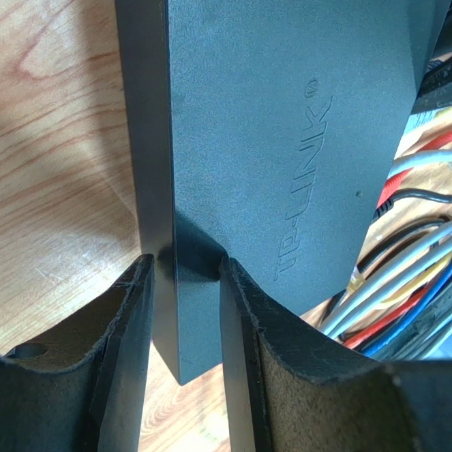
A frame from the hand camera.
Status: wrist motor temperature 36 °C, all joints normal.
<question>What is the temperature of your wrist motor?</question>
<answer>My wrist motor is at 36 °C.</answer>
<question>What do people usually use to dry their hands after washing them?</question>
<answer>A towel</answer>
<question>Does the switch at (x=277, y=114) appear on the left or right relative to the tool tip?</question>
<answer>right</answer>
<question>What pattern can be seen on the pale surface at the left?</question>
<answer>Wood grain</answer>
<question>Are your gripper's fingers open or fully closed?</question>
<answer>My gripper is partly open, with a gap between the two fingers.</answer>
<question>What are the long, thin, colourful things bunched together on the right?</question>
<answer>They are a bunch of cables.</answer>
